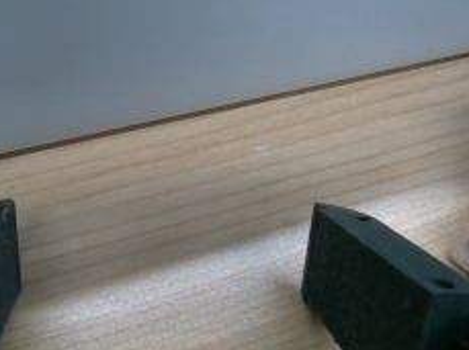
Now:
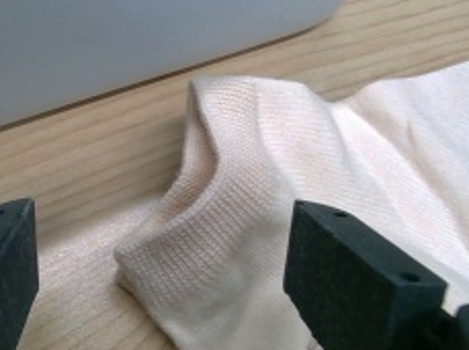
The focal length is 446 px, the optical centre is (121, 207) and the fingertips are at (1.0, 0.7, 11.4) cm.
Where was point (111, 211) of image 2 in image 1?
[428, 188]
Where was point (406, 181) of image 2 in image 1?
out of view
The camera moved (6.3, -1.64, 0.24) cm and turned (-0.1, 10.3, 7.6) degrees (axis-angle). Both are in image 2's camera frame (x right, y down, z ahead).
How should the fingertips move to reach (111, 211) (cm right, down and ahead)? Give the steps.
Match in image 1: (428, 188)
Lens distortion: small
Corrected for the turn = (428, 188) rotated by (0.1, -10.3, -7.6) degrees = (317, 158)
Parallax in x = 317 - 111 = 206 px
Pixels from centre = 317 - 121 = 196 px
Depth = (focal length · move right - pixels from centre · move ahead) / parallax = (446 · 6.3 - 196 · 0.24) / 206 = (2809.8 - 47.04) / 206 = 2762.76 / 206 = 13.4 cm
Right of the camera = (x - centre x) · depth / focal length = (111 - 121) · 13.4 / 446 = -0.3 cm
Down from the camera = (y - centre y) · depth / focal length = (211 - 207) · 13.4 / 446 = 0.1 cm
Offset = (right, down, depth) - fingertips = (-0.3, 0.1, 13.4) - (1.0, 0.7, 11.4) = (-1.3, -0.6, 2.0) cm
Is that point where the fingertips would close? no
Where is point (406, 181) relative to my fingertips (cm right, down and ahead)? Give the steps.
Match in image 1: out of view, so can't triangulate
Estimated depth ≈ 13.8 cm
Right of the camera = (x - centre x) · depth / focal length = (406 - 121) · 13.8 / 446 = 8.8 cm
Down from the camera = (y - centre y) · depth / focal length = (181 - 207) · 13.8 / 446 = -0.8 cm
Offset = (right, down, depth) - fingertips = (8.8, -0.8, 13.8) - (1.0, 0.7, 11.4) = (7.8, -1.5, 2.4) cm
Is that point where the fingertips would close? no
